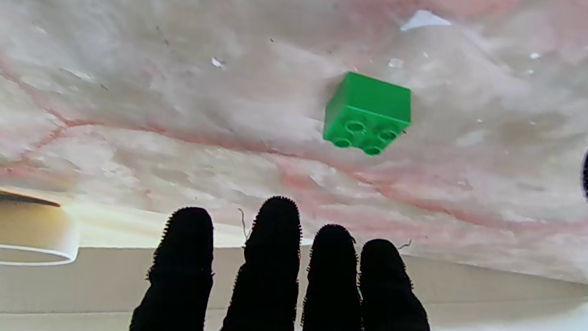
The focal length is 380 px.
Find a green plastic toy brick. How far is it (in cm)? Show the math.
Position in the image: (367, 109)
Endpoints: (327, 104), (406, 128)
Size in the image = sqrt((406 - 327)^2 + (128 - 104)^2) = 83 px
True size: about 4.0 cm
Distance from the camera = focal length * true size / size in the image = 380 * 4.0 / 83 = 18.3 cm
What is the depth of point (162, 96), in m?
0.207
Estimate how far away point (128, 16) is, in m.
0.157
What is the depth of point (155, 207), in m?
0.370
